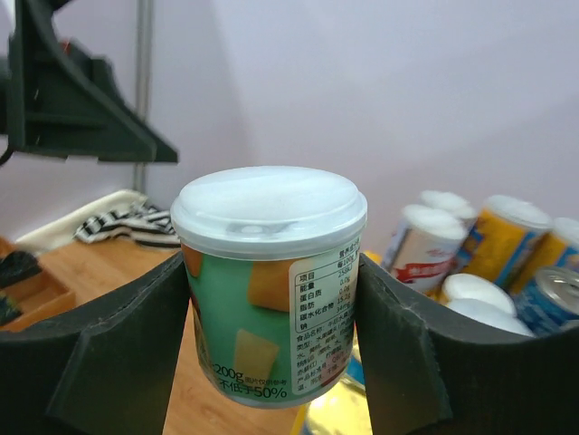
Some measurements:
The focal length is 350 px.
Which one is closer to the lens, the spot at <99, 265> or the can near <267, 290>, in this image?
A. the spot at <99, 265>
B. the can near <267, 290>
B.
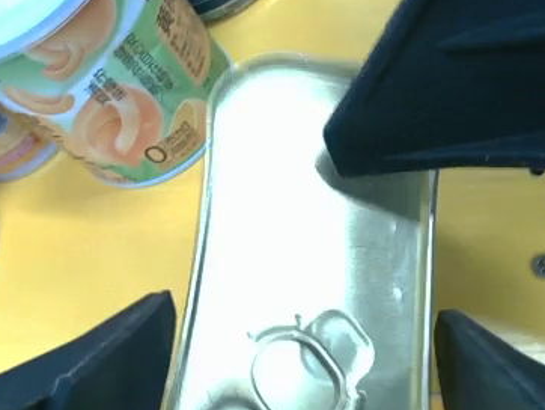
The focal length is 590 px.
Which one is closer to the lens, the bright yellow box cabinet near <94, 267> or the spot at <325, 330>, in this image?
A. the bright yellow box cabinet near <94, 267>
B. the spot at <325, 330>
B.
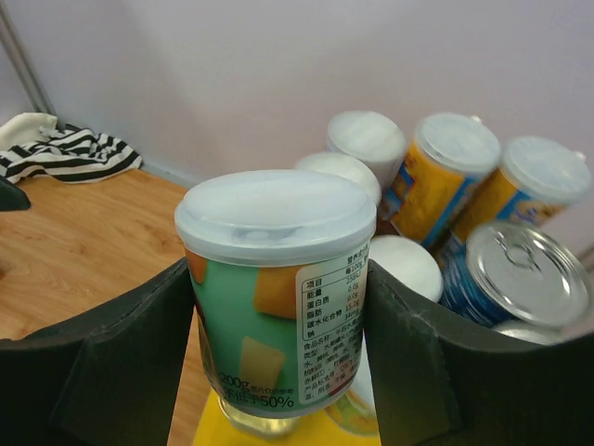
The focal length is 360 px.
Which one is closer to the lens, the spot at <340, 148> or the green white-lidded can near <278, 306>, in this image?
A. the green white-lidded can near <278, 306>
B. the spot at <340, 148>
A.
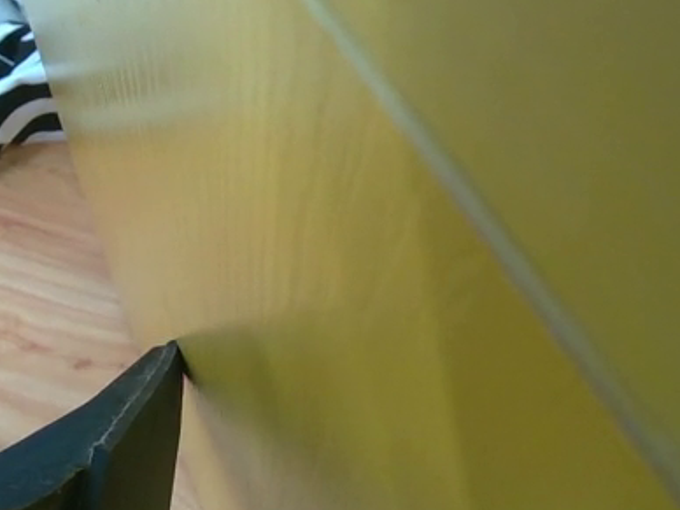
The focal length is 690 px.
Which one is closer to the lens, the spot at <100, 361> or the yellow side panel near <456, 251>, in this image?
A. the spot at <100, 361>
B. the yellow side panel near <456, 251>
B.
